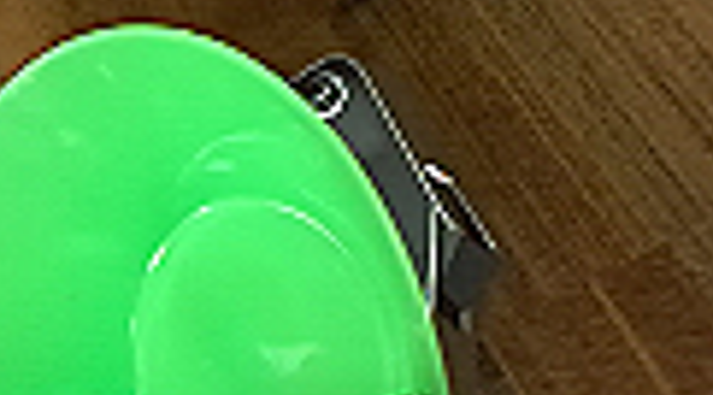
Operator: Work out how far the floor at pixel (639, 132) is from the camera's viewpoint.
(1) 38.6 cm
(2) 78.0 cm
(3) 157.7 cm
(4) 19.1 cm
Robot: (2)
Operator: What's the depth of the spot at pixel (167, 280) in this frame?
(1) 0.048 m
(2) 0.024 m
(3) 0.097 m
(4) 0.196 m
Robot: (4)
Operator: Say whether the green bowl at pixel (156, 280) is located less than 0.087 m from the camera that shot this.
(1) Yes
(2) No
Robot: (2)
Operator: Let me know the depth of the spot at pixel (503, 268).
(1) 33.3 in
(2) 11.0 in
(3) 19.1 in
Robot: (1)
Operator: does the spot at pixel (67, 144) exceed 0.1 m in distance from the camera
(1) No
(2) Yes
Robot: (2)
